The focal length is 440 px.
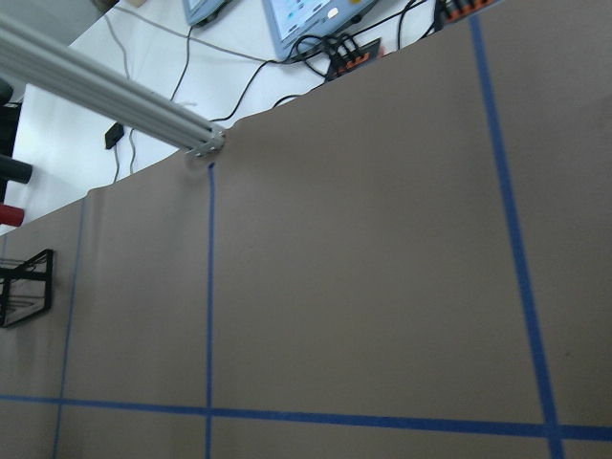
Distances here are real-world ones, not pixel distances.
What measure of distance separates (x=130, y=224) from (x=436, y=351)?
57.9 cm

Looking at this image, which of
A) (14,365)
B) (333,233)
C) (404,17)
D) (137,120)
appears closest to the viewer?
(333,233)

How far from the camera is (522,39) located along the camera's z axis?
421 mm

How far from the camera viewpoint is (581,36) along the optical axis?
38.8 cm

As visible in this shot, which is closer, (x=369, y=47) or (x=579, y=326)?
(x=579, y=326)

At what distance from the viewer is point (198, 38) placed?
3.213 feet

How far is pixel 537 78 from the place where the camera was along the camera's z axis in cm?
40.4

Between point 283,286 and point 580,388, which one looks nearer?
point 580,388

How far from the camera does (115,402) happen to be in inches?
27.13

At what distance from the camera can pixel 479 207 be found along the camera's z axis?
0.410 meters

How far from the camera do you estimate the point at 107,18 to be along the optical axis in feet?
4.294

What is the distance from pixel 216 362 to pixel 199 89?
1.971ft

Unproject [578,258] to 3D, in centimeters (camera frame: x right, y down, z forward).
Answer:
(21.8, 2.5, 35.3)

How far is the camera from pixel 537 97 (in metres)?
0.400

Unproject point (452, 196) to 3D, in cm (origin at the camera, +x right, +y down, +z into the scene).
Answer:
(14.2, -3.0, 42.8)

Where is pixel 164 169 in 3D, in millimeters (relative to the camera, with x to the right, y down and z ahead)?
(-238, -98, 745)

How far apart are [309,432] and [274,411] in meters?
0.052

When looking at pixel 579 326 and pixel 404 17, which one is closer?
pixel 579 326

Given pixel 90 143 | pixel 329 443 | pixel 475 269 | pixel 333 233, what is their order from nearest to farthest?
pixel 475 269 → pixel 329 443 → pixel 333 233 → pixel 90 143

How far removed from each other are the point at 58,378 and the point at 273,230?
1.825 feet

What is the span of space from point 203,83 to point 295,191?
500 millimetres

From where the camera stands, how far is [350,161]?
512 millimetres

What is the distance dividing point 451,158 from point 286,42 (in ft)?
1.424
